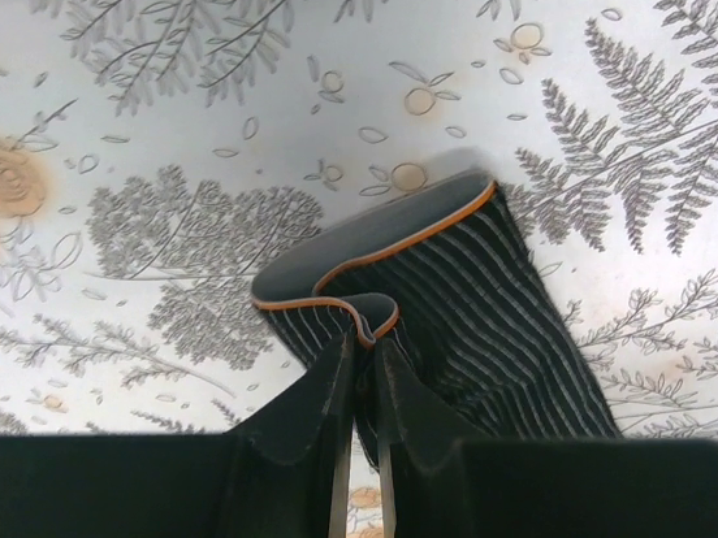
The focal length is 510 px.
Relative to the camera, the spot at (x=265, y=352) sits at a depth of 21 cm.
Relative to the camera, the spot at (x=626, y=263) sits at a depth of 17 cm.
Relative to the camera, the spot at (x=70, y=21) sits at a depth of 15 cm.
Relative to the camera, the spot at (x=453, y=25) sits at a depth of 14 cm.
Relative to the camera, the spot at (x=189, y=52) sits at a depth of 15 cm.
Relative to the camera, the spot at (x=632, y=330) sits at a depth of 19 cm.
